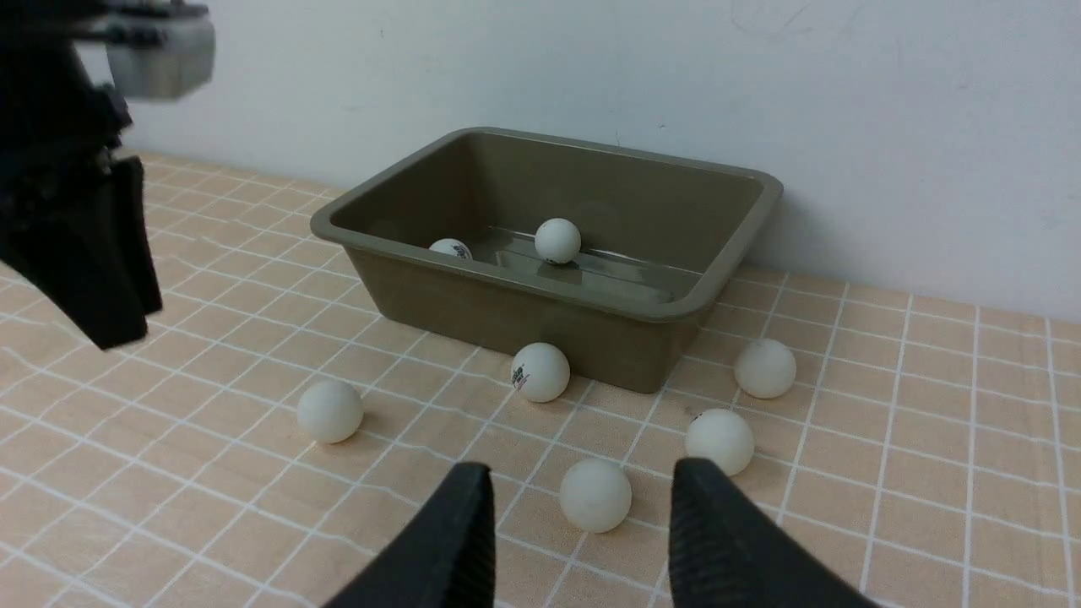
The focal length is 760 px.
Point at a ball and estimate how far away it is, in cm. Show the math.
Location: (594, 488)
Endpoints: (560, 484), (629, 507)
Size in the image = sqrt((629 - 560)**2 + (507 - 484)**2) = 73 px
Actual size ~ 3.9 cm
Depth = focal length * actual size / size in the image = 760 * 3.9 / 73 = 40.6 cm
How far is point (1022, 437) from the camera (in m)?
0.487
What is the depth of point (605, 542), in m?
0.428
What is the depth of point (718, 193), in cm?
61.7
